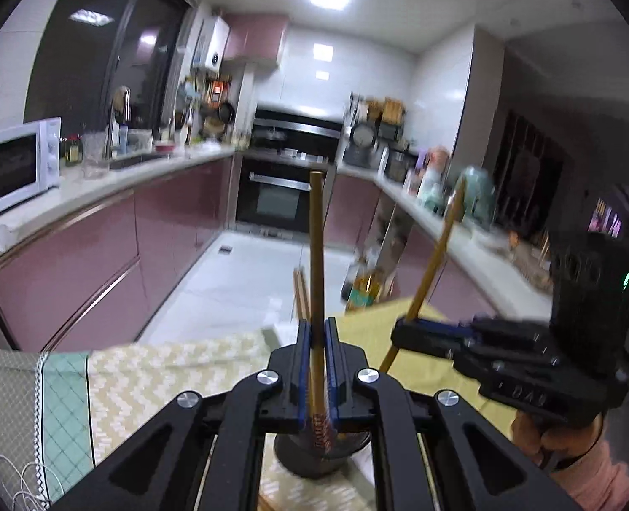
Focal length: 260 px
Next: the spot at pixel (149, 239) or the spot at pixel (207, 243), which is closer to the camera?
the spot at pixel (149, 239)
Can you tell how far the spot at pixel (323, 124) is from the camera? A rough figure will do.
around 2.4 m
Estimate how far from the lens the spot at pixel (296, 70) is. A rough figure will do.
around 2.2 m
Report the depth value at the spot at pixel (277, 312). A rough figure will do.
around 1.5 m
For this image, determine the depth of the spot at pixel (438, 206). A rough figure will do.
around 1.2 m
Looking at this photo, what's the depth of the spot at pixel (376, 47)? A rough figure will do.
around 2.1 m
